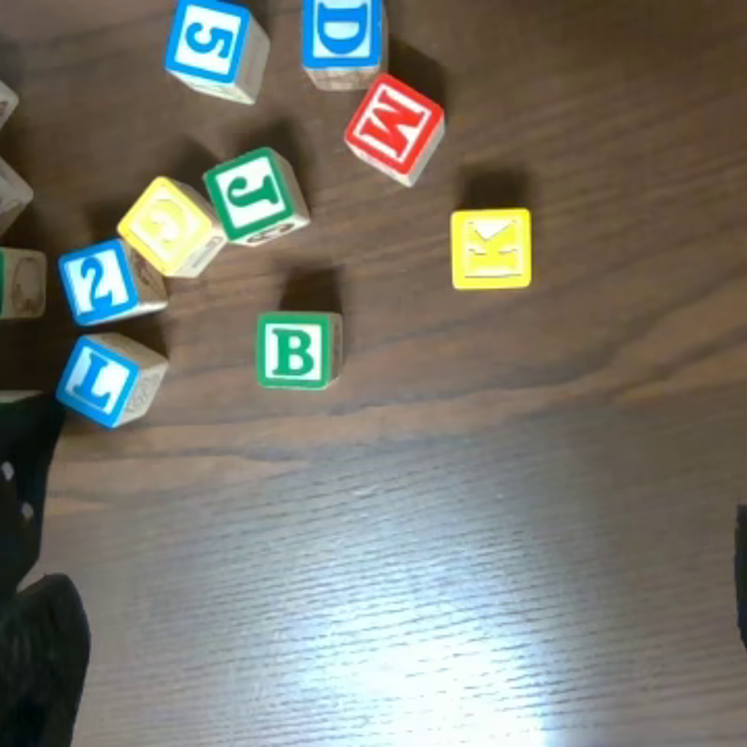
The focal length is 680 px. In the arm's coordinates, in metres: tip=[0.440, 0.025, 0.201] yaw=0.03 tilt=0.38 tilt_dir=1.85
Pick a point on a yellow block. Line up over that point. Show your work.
Yellow block: pixel (492, 231)
Going straight down, the gripper lands at: (440, 419)
Gap right in the image: about 0.020 m
Gap up in the image: about 0.078 m
Image right, in the arm's axes = (cos(yaw), sin(yaw)) = (cos(0.03), sin(0.03)) = (1.000, 0.030)
Image up, in the arm's axes = (-sin(yaw), cos(yaw)) = (-0.030, 1.000)
Move = gap right * image right + gap up * image up = 0.020 * (1.000, 0.030) + 0.078 * (-0.030, 1.000) = (0.018, 0.079) m
Target = tip + move = (0.440, 0.025) + (0.018, 0.079) = (0.458, 0.104) m
Distance to move = sqrt(0.018^2 + 0.079^2) = 0.081 m
Already lined up (within 0.02 m)? 0.081 >= 0.02, so no
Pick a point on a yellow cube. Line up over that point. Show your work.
Yellow cube: pixel (171, 229)
Going straight down, the gripper lands at: (440, 419)
Gap right in the image: about -0.110 m
Gap up in the image: about 0.079 m
Image right, in the arm's axes = (cos(yaw), sin(yaw)) = (cos(0.03), sin(0.03)) = (1.000, 0.030)
Image up, in the arm's axes = (-sin(yaw), cos(yaw)) = (-0.030, 1.000)
Move = gap right * image right + gap up * image up = -0.110 * (1.000, 0.030) + 0.079 * (-0.030, 1.000) = (-0.112, 0.076) m
Target = tip + move = (0.440, 0.025) + (-0.112, 0.076) = (0.328, 0.101) m
Distance to move = sqrt((-0.112)^2 + 0.076^2) = 0.135 m
Already lined up (within 0.02 m)? 0.135 >= 0.02, so no
